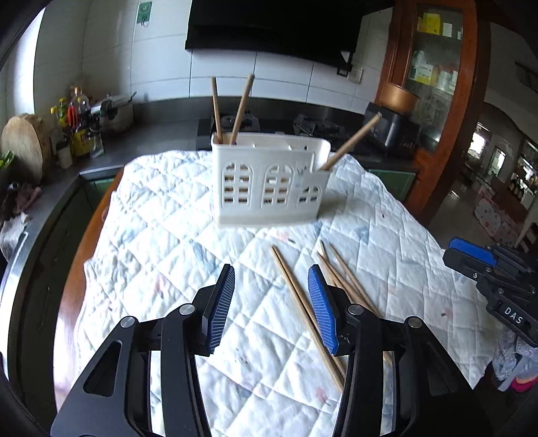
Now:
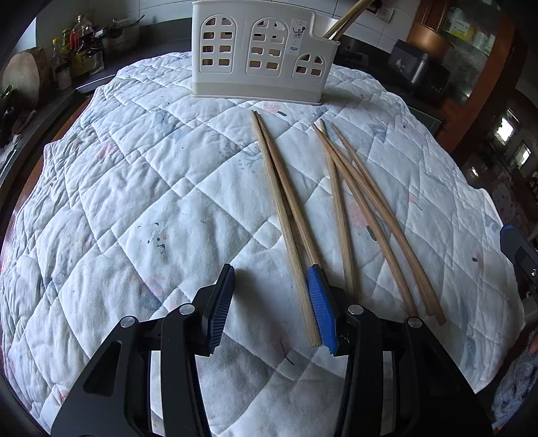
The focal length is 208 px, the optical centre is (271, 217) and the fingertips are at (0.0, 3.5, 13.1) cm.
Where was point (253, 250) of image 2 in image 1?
[298, 353]
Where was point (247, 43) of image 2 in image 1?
[261, 186]
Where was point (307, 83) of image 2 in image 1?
[307, 208]
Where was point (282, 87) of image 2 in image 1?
[288, 215]
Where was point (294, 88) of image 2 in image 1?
[297, 214]
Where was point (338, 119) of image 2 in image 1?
[332, 234]
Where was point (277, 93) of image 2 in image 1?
[284, 219]
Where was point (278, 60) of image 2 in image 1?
[285, 196]
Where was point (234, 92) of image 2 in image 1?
[250, 222]
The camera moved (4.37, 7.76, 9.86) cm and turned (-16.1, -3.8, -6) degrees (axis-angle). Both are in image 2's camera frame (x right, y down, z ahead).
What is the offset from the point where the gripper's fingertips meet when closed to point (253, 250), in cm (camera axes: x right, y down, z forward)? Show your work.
Match in image 1: (298, 353)
Lens distortion: large, but it mostly cancels out here
Corrected for the turn = (298, 353) rotated by (16.1, 3.8, 6) degrees = (298, 284)
Parallax in x = 298 - 253 = 45 px
Pixels from centre = 298 - 271 = 27 px
Depth = (focal length * move right - pixels from centre * move ahead) / parallax = (208 * 4.37 - 27 * 9.86) / 45 = (908.96 - 266.22) / 45 = 642.74 / 45 = 14.3 cm
Right of the camera = (x - centre x) * depth / focal length = (253 - 271) * 14.3 / 208 = -1.2 cm
Down from the camera = (y - centre y) * depth / focal length = (250 - 217) * 14.3 / 208 = 2.3 cm
From the fingertips = (right, down, depth) - fingertips = (-1.2, 2.3, 14.3) - (0.0, 3.5, 13.1) = (-1.2, -1.2, 1.2) cm
Between the fingers? no
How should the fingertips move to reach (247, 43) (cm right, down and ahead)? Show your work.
Match in image 1: (261, 186)
Lens distortion: too large to triangulate
Depth ~ 18.0 cm
Right of the camera ~ -2.9 cm
Down from the camera ~ -20.5 cm
From the fingertips = (right, down, depth) - fingertips = (-2.9, -20.5, 18.0) - (0.0, 3.5, 13.1) = (-2.9, -24.0, 4.9) cm
Between the fingers? no
